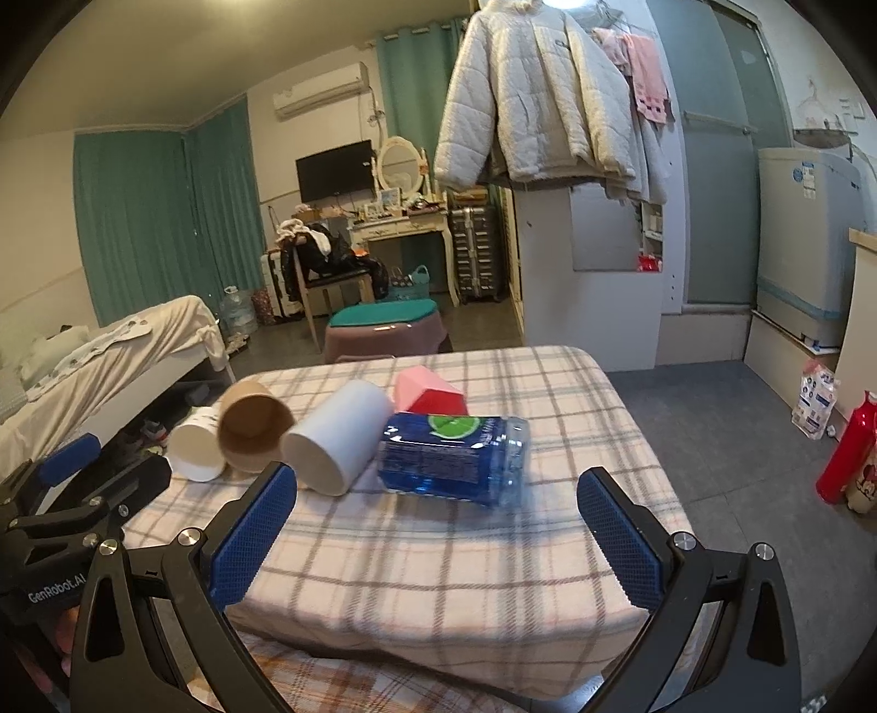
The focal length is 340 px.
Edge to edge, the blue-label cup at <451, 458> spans 6.2 cm.
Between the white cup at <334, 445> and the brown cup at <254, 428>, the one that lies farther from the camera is the brown cup.
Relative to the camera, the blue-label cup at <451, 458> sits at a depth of 22.4 cm.
